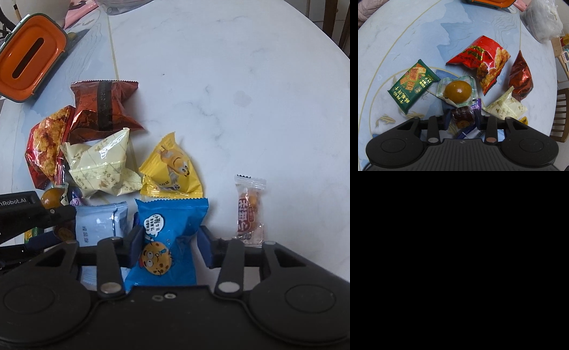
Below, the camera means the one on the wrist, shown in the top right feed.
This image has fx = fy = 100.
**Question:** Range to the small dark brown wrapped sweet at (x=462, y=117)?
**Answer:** 14.0 centimetres

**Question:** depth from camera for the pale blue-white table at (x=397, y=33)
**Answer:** 16.1 centimetres

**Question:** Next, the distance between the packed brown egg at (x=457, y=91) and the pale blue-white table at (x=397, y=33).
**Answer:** 18.9 centimetres

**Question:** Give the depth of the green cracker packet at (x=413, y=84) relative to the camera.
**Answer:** 14.9 centimetres

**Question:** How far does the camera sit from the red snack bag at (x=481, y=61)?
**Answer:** 14.2 centimetres

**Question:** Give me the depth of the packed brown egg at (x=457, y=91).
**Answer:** 15.2 centimetres

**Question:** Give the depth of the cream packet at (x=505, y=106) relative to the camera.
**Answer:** 15.5 centimetres

